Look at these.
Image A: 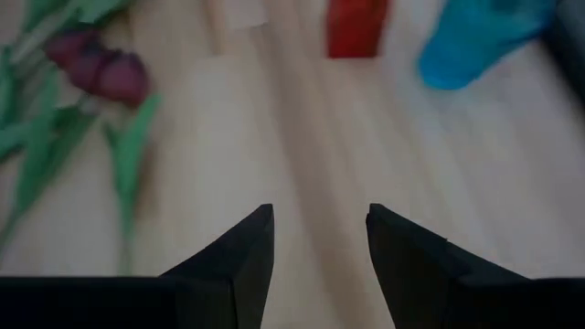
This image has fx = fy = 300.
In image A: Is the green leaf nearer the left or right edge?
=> left
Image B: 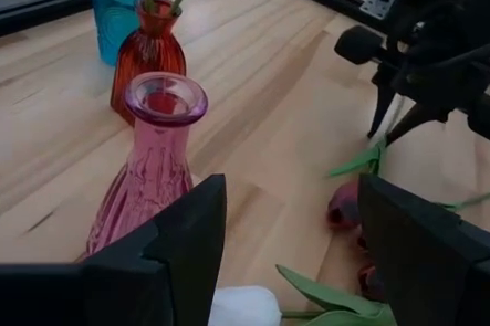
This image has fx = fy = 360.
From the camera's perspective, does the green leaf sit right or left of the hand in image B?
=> right
